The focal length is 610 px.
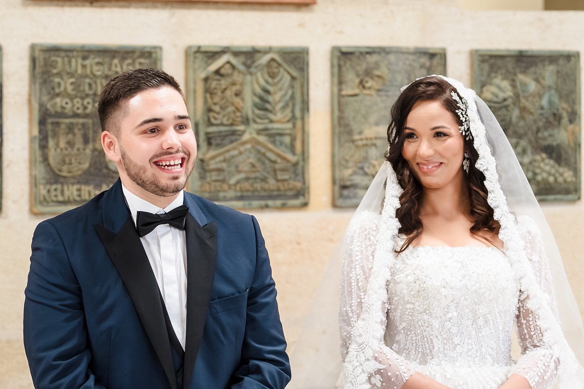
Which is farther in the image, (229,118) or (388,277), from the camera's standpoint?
(229,118)

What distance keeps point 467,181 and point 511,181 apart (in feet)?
0.63

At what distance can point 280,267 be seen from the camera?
404 cm

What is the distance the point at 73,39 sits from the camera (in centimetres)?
379

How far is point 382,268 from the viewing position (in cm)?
245

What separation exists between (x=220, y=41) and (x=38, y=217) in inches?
63.3

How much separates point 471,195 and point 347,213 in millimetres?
1499

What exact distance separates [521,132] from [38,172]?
10.6ft

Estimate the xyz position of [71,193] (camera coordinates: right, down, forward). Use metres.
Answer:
(-1.37, -0.01, 3.78)

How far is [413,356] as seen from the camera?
2.46 meters

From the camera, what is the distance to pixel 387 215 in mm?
2588

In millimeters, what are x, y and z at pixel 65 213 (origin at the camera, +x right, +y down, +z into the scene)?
(-791, 67, 2119)

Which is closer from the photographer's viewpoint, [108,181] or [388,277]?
[388,277]

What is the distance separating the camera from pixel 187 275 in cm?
205

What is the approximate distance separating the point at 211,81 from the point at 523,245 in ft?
7.33

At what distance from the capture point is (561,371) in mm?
2465

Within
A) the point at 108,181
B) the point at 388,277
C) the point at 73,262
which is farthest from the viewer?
the point at 108,181

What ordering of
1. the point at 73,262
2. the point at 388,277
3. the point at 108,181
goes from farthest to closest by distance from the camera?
the point at 108,181, the point at 388,277, the point at 73,262

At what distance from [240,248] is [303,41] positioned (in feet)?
7.14

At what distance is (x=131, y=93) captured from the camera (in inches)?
79.8

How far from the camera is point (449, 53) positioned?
4207 mm

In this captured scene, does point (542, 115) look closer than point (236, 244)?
No

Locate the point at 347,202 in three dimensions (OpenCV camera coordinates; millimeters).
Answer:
(369, 56, 4066)
